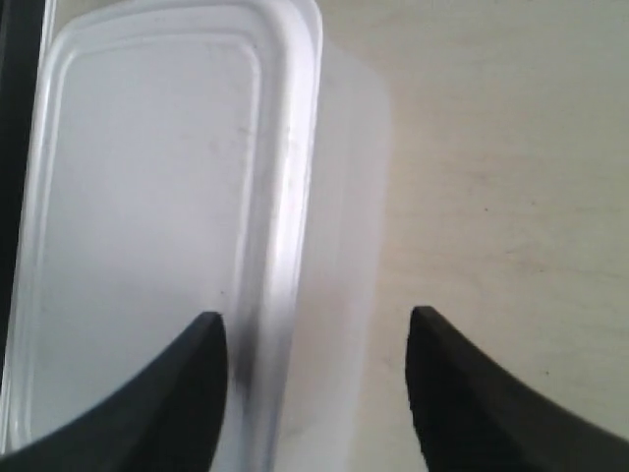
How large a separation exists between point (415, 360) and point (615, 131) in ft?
0.275

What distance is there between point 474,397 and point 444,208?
8.8 centimetres

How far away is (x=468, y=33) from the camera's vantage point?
15.7 centimetres

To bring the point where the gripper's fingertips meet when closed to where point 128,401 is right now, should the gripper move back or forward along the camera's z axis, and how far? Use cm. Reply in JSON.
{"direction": "back", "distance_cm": 4.1}

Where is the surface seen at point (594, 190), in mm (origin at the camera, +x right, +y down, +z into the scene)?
(77, -7, 134)

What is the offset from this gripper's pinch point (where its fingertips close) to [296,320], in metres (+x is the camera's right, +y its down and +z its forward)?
(-0.006, 0.010, 0.075)

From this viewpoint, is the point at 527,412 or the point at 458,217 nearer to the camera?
the point at 527,412

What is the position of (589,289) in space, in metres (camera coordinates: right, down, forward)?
(0.076, 0.020, 0.134)

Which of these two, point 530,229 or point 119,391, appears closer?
point 119,391

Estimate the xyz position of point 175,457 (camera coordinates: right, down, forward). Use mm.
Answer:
(-23, 41, 82)

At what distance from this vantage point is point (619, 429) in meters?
0.129

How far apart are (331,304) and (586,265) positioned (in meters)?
0.087

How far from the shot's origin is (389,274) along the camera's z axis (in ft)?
0.559

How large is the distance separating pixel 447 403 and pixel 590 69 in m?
0.103

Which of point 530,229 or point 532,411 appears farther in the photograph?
point 530,229

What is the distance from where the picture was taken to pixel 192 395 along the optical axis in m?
0.092

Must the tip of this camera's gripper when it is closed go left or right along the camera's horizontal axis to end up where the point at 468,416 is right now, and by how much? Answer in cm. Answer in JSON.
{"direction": "right", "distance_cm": 2.6}

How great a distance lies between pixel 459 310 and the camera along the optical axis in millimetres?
155

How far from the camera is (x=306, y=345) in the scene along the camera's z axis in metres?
0.191

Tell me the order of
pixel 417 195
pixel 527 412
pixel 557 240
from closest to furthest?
pixel 527 412 < pixel 557 240 < pixel 417 195

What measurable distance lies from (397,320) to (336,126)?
0.247 ft

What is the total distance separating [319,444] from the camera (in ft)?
0.608

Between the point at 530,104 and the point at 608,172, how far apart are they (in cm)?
2.9

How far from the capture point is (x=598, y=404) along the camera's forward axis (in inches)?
5.21

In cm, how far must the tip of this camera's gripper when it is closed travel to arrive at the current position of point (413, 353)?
2.6

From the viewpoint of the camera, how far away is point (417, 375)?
0.350 feet

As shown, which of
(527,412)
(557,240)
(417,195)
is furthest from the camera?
(417,195)
